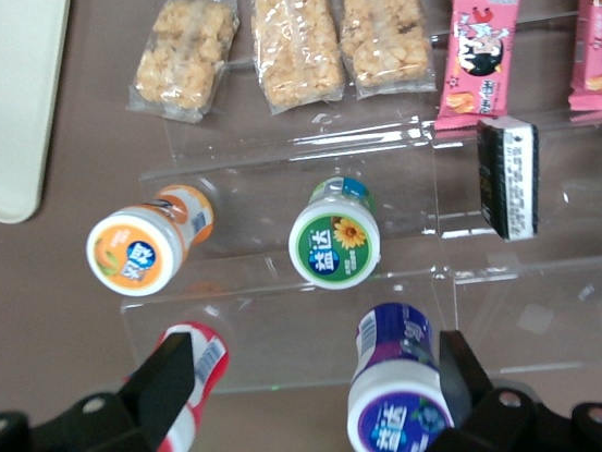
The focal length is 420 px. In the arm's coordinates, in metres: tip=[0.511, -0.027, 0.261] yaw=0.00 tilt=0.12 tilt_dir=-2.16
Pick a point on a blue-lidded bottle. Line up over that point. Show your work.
Blue-lidded bottle: at (398, 394)
Going straight down, the gripper lands at: (341, 243)
Offset right in the image: about 0.031 m
Offset up in the image: about -0.054 m
Image right, in the arm's axes = (cos(yaw), sin(yaw)) = (cos(0.00), sin(0.00)) = (1.000, 0.000)
Image up, in the arm's axes = (-sin(yaw), cos(yaw)) = (0.000, 1.000)
Move = offset right * image right + offset up * image up = 0.031 * (1.000, 0.000) + (-0.054) * (0.000, 1.000) = (0.031, -0.054) m
New position = tip + move = (0.511, -0.027) + (0.031, -0.054) = (0.542, -0.081) m
Distance to move = sqrt(0.031^2 + (-0.054)^2) = 0.062 m
Lined up already (within 0.02 m)? 0.062 >= 0.02, so no
